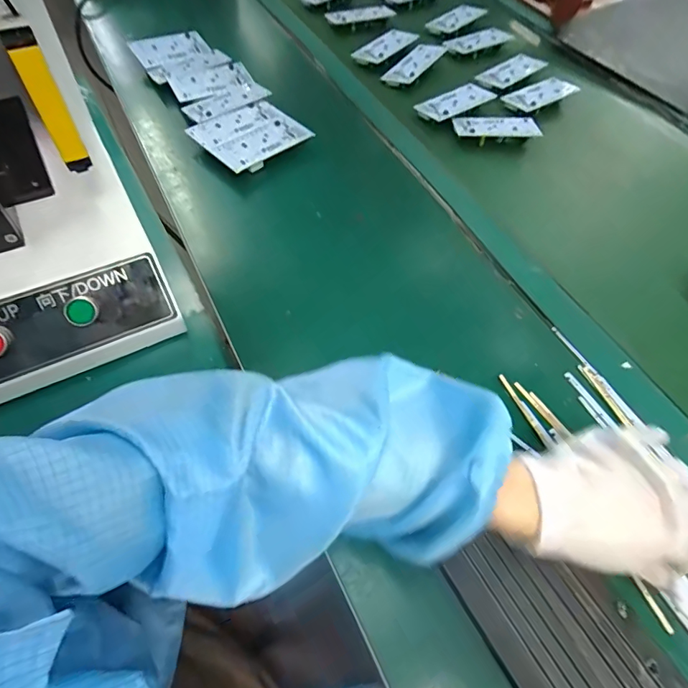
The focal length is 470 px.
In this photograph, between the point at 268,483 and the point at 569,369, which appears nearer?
the point at 268,483

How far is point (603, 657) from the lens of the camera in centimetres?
31.0

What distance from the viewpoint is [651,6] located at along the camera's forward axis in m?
0.94

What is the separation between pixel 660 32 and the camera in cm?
87.2

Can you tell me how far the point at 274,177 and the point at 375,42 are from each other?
36.5 cm

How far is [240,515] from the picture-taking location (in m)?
0.30

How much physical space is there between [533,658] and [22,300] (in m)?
0.51

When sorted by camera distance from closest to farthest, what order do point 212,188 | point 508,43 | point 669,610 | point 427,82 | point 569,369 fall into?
point 669,610, point 569,369, point 212,188, point 427,82, point 508,43

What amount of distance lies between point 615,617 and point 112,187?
0.60 meters

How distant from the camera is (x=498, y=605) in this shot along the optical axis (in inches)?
13.00

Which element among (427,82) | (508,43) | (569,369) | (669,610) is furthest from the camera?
(508,43)

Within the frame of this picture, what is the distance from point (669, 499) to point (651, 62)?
2.717 feet

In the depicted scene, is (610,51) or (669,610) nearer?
(669,610)

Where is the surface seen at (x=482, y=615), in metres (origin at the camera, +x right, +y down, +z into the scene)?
(0.098, 0.192, 0.330)

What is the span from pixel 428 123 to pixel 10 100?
517 millimetres

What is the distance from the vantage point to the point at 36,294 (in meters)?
0.43

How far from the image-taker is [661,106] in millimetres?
709

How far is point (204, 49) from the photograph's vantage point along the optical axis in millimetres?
692

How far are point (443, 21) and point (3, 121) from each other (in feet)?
2.41

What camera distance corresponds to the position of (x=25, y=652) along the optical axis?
16.9 centimetres

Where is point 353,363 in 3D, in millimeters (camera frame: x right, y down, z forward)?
(8, 15, 367)

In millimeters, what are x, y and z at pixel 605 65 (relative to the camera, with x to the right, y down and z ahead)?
(434, -463, 774)
